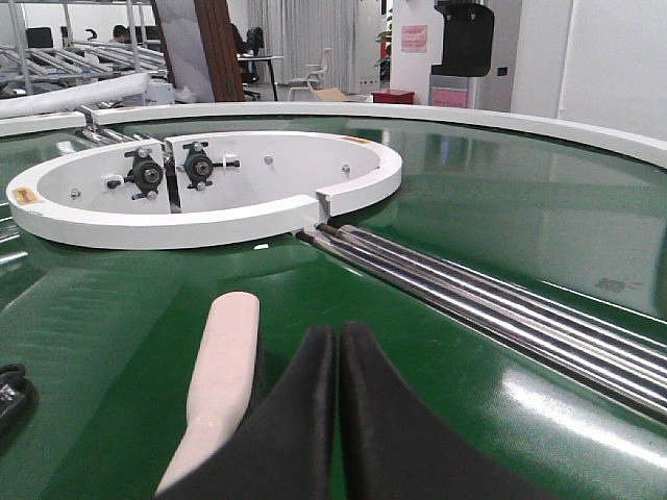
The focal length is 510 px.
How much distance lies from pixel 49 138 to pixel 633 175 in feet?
4.341

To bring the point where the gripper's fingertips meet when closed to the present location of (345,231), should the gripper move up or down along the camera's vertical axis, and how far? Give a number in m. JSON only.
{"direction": "up", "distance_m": 0.030}

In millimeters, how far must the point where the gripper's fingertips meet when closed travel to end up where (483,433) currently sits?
261

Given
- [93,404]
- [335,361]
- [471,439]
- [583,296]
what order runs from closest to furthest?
[335,361], [471,439], [93,404], [583,296]

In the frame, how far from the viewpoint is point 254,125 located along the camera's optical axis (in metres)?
1.513

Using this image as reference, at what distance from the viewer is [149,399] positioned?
0.379m

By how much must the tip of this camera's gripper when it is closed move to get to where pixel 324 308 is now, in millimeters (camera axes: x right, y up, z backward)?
(-10, -45, -377)

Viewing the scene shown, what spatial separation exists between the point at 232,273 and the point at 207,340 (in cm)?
22.4

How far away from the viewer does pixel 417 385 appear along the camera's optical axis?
38.7 centimetres

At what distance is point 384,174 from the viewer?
808 millimetres

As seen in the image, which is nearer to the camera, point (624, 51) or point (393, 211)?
point (393, 211)

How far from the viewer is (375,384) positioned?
90 millimetres

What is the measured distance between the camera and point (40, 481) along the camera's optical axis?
0.311 meters

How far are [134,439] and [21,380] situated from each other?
4.11 inches

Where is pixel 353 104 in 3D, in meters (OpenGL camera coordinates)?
(0.062, 0.411, -1.673)

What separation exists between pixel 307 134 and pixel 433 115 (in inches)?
21.15

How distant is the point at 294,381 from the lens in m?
0.091

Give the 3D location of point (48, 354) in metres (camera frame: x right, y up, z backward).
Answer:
(-0.239, -0.103, -0.434)

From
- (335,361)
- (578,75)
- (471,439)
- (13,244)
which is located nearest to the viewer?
(335,361)

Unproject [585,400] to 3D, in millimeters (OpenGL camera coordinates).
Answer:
(177, -120, -368)

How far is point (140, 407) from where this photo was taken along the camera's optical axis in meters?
0.371

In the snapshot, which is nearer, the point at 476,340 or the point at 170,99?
the point at 476,340

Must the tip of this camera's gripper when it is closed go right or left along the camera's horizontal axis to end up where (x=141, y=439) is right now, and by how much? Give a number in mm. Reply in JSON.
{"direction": "left", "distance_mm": 127}

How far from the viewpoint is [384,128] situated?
1.436 meters

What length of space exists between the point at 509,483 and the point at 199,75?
7.302ft

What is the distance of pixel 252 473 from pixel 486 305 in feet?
1.521

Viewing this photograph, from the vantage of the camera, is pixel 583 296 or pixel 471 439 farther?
pixel 583 296
